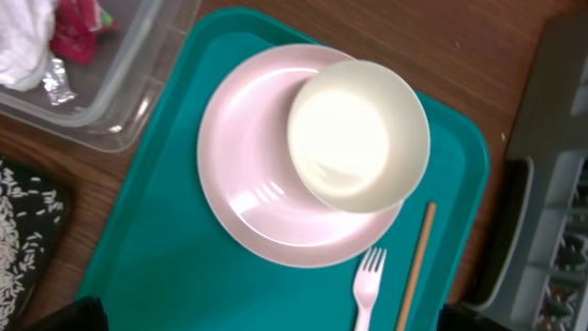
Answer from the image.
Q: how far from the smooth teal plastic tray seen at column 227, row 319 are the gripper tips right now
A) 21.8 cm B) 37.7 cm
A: A
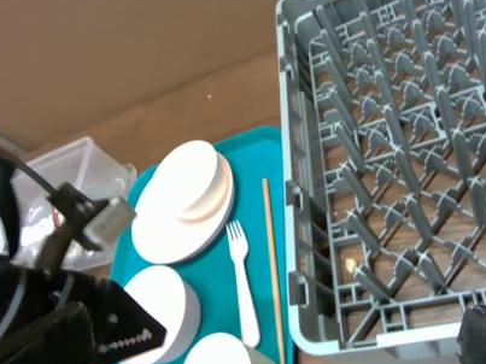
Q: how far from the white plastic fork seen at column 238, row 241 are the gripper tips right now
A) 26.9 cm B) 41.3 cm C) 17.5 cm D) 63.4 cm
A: B
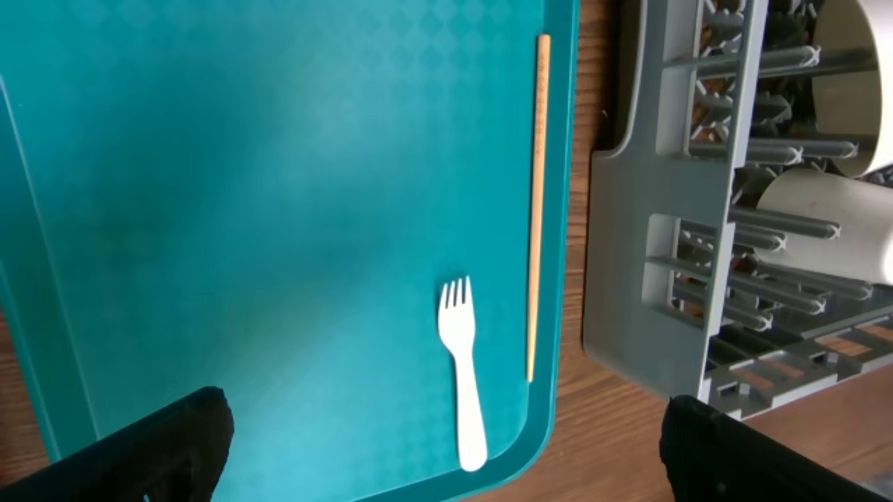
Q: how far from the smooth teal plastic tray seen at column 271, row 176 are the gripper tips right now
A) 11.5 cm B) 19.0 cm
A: B
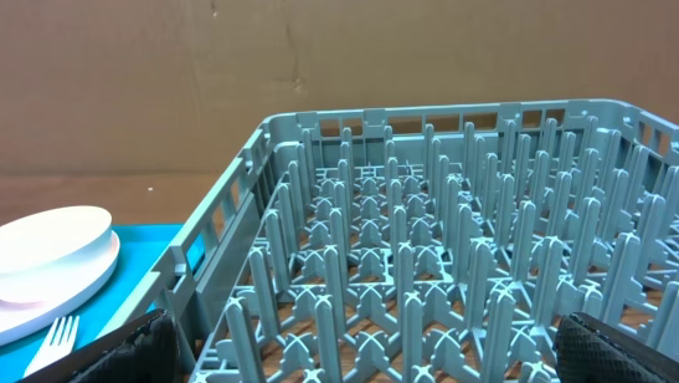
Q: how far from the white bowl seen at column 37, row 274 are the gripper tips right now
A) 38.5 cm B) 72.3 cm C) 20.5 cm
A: A
